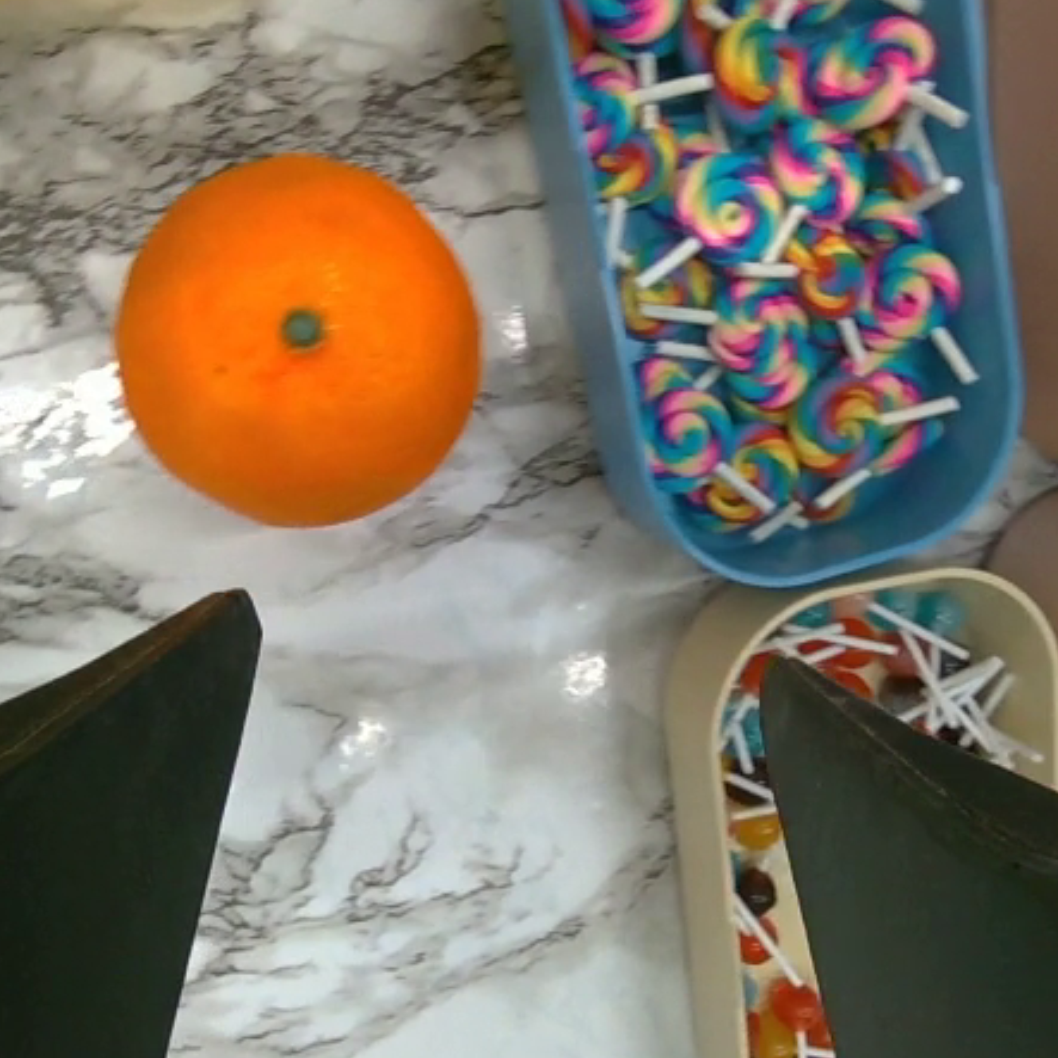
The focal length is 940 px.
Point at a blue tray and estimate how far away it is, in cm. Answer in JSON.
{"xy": [908, 507], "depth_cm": 24.9}
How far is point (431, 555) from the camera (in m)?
0.251
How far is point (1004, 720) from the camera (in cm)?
26.8
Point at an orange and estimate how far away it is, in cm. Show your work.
Location: (299, 357)
Endpoints: (214, 177), (378, 506)
Span in pixels = √((378 - 214)² + (506 - 177)²) = 368 px
Physical span ≈ 7.0 cm
Distance from the camera = focal length × physical span / span in pixels = 940 × 7.0 / 368 = 17.9 cm
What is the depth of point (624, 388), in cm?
21.0
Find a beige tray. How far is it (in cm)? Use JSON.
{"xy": [1011, 626], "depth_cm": 25.2}
